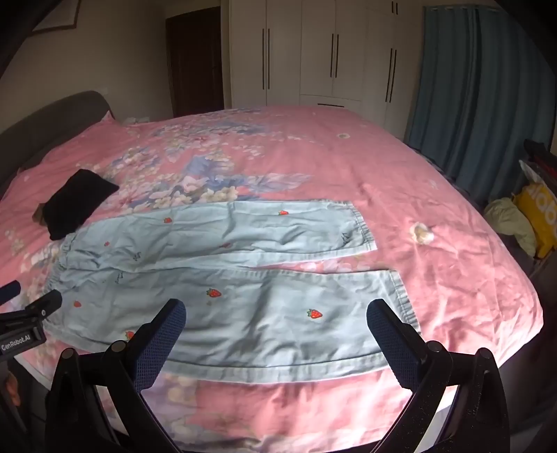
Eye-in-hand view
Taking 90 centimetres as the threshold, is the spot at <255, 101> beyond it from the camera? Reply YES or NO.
YES.
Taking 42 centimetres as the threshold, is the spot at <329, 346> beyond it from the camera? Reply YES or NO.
NO.
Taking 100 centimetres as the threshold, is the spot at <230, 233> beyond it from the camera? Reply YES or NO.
NO.
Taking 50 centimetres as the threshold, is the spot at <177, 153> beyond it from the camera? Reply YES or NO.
YES.
